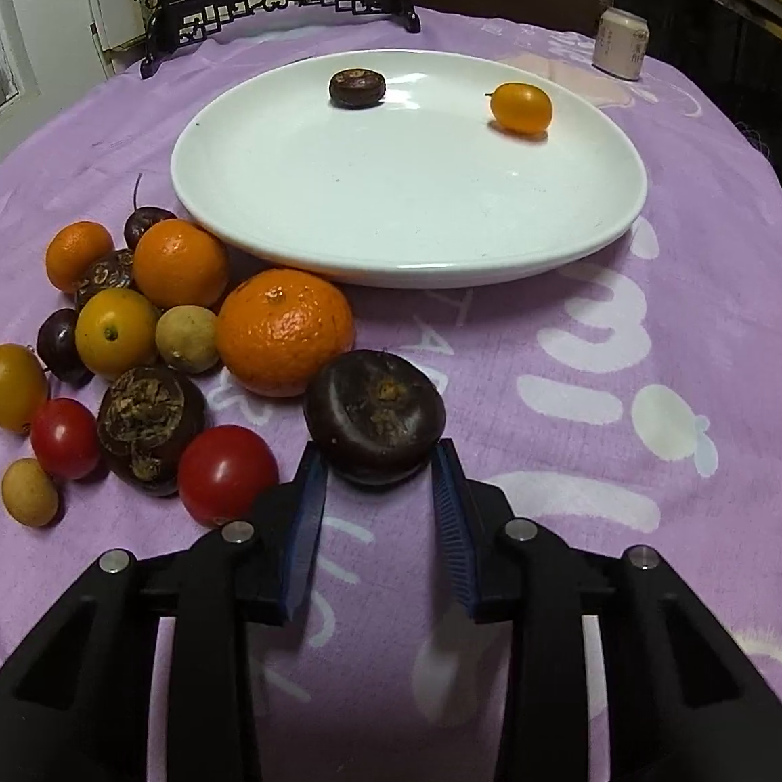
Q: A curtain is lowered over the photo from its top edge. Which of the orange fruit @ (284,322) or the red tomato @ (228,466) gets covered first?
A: The orange fruit.
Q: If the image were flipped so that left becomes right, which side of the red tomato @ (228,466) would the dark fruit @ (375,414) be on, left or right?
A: Left.
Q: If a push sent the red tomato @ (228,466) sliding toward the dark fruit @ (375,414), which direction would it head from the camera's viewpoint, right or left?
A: Right.
